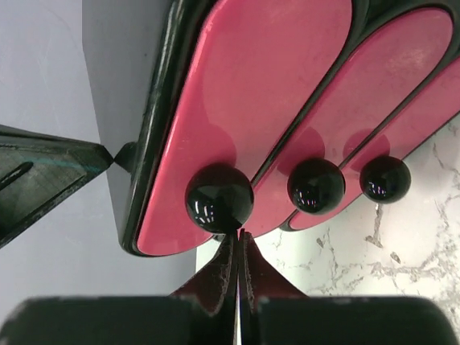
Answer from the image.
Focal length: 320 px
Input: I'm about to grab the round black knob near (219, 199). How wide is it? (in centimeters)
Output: 2.9 centimeters.
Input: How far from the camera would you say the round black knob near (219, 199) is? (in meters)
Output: 0.128 meters.
